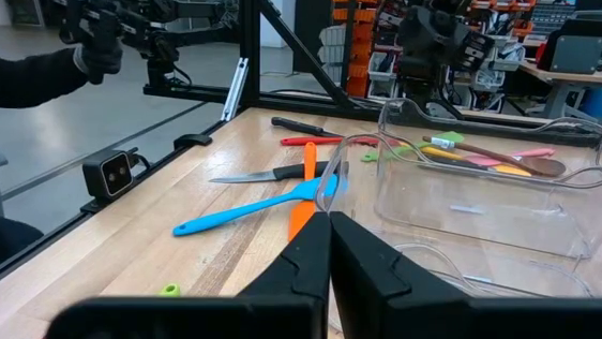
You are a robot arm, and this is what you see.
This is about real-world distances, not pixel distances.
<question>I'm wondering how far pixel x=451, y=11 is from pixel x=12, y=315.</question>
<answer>60 centimetres</answer>
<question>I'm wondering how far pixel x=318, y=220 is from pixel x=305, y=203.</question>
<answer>29 centimetres</answer>
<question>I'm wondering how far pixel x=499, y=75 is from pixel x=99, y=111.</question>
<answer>317 centimetres</answer>
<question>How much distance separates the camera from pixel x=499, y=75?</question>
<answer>216 centimetres</answer>
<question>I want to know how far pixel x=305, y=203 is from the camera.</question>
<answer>39 centimetres</answer>
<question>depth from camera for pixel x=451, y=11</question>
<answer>49 centimetres</answer>
